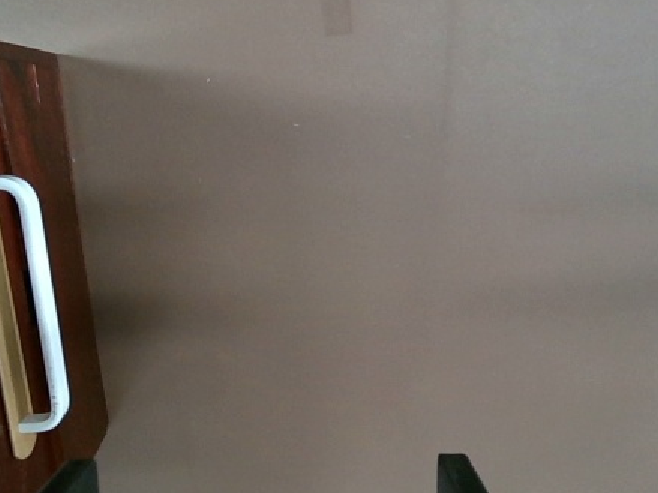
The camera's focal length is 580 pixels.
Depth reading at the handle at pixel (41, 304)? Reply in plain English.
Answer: Looks like 37.0 cm.
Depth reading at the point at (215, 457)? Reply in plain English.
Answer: Looks like 56.6 cm.
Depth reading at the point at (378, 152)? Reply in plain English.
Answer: Looks like 50.3 cm.
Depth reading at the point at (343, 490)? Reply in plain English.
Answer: Looks like 58.5 cm.
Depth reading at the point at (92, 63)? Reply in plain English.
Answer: Looks like 46.9 cm.
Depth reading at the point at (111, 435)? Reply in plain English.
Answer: Looks like 55.4 cm.
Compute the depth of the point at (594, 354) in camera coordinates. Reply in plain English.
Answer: Around 56.5 cm.
